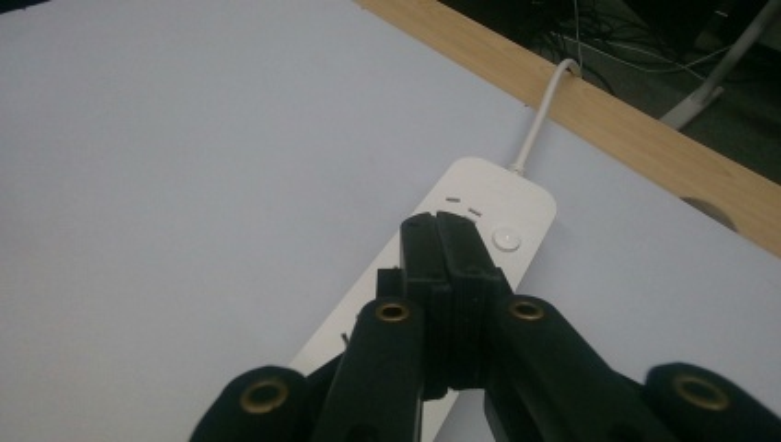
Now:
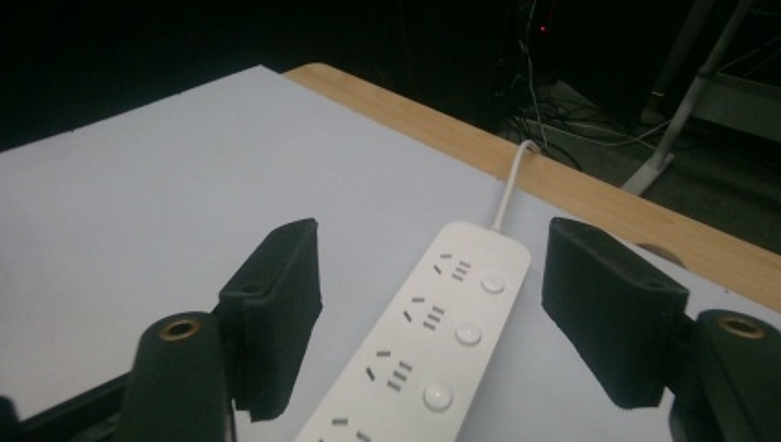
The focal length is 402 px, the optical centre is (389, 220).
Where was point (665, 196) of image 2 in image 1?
[703, 135]
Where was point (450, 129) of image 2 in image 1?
[476, 39]
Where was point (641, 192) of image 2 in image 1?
[678, 128]
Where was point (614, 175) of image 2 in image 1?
[651, 108]
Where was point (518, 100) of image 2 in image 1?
[557, 11]
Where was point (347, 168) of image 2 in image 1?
[347, 79]
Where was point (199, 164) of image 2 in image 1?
[174, 63]
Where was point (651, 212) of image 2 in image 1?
[704, 160]
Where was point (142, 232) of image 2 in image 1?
[102, 142]
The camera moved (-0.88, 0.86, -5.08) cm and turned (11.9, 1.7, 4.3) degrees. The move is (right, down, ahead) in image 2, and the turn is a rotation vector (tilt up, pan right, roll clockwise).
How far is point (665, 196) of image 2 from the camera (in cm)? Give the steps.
In image 1: (703, 135)
Lens distortion: small
Without the rotation = (703, 135) rotated by (-11.9, -1.7, -4.3) degrees = (672, 199)
Disparity in x = 672 − 665 = 7 px, too small to triangulate
Depth by eye ≈ 146.2 cm
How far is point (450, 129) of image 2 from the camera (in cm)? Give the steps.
In image 1: (476, 39)
Lens distortion: small
Without the rotation = (476, 39) rotated by (-11.9, -1.7, -4.3) degrees = (448, 128)
Disparity in x = 448 − 450 = -2 px, too small to triangulate
Depth by eye ≈ 49.4 cm
